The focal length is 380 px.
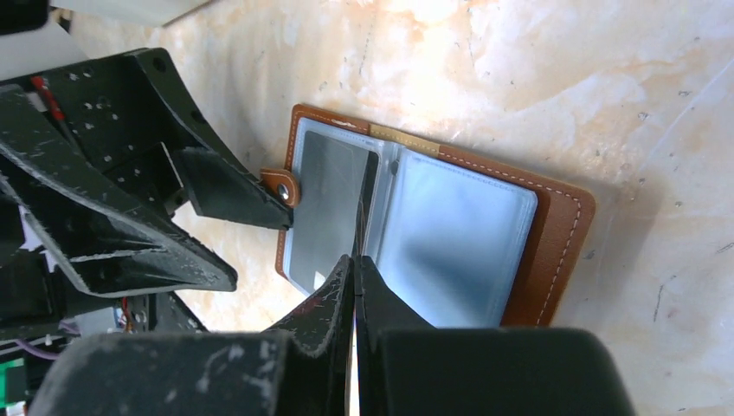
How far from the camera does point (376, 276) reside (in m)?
0.117

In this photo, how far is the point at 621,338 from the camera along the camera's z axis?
0.380 ft

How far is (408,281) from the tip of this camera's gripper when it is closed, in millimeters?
24

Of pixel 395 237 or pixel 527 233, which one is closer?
pixel 527 233

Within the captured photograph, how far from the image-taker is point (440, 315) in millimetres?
146

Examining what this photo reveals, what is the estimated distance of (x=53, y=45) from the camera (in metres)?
0.182

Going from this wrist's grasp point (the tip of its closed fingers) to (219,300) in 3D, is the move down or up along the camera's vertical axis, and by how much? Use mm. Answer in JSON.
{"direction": "down", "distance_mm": 52}

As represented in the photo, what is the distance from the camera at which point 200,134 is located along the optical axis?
20.4cm

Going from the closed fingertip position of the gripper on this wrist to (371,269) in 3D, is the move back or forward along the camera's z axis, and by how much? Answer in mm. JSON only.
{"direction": "back", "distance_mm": 25}

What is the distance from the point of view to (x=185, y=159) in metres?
0.213

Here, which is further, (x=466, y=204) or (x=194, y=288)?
(x=194, y=288)

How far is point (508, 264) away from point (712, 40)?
3.16 inches

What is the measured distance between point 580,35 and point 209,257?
0.166 m

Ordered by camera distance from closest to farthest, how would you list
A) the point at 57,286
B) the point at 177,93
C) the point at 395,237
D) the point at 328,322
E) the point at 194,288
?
the point at 328,322 < the point at 395,237 < the point at 194,288 < the point at 177,93 < the point at 57,286

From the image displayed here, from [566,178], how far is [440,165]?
1.69 inches

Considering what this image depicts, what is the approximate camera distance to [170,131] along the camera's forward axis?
8.20 inches

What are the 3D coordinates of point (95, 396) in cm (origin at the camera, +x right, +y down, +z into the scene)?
(-2.2, 1.5, 3.0)

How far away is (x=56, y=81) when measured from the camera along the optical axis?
0.558 ft

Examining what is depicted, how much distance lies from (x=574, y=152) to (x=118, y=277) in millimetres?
213

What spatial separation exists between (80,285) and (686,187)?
0.815 ft

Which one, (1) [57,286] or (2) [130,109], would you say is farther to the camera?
(1) [57,286]

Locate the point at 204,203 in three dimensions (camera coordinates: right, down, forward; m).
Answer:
(-0.099, -0.004, 0.228)

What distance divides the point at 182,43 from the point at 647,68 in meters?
0.312

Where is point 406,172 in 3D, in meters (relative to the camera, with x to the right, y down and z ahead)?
(0.016, -0.016, 0.153)

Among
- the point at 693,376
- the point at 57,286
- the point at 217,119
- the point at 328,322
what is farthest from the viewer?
the point at 57,286

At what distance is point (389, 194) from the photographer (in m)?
0.160

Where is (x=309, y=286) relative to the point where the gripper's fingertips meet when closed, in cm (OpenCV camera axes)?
(-2.8, 2.1, 5.6)
